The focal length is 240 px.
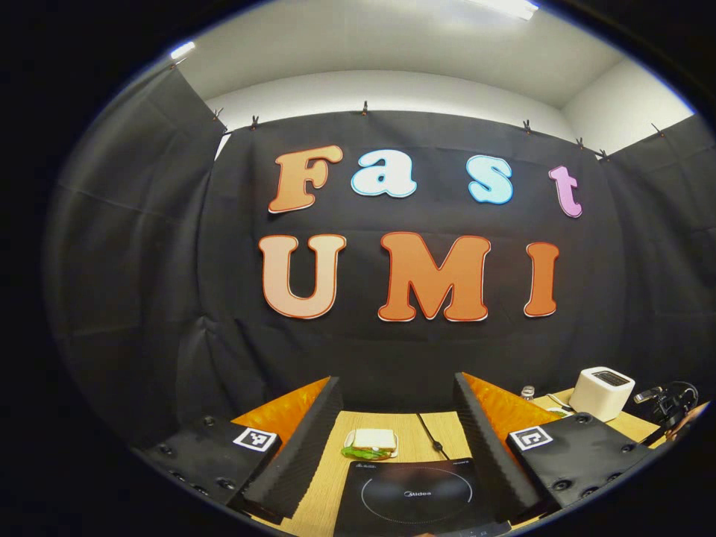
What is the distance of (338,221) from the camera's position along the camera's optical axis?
783mm

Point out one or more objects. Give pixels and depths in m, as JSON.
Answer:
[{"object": "sandwich", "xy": [371, 442], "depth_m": 0.451}]

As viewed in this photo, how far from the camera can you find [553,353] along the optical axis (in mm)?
602

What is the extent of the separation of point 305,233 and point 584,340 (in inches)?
45.79

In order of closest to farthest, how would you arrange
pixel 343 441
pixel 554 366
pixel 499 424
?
pixel 499 424 < pixel 343 441 < pixel 554 366

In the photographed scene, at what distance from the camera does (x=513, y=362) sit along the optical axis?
643 mm

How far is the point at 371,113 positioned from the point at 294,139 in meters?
0.36

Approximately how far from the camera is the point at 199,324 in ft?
2.34

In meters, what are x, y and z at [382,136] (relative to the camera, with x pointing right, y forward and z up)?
(0.078, 0.819, 0.604)

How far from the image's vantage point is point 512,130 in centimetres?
73.3

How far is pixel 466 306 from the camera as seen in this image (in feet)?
2.25

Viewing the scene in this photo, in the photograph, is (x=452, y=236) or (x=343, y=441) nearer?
(x=343, y=441)

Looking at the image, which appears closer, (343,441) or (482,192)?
(343,441)

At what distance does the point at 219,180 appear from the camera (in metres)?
0.86

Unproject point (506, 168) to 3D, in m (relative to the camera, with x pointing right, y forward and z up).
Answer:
(0.548, 0.705, 0.439)

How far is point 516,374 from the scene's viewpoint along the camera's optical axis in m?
0.63

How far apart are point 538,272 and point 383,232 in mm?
559

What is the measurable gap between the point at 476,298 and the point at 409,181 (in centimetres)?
50.1
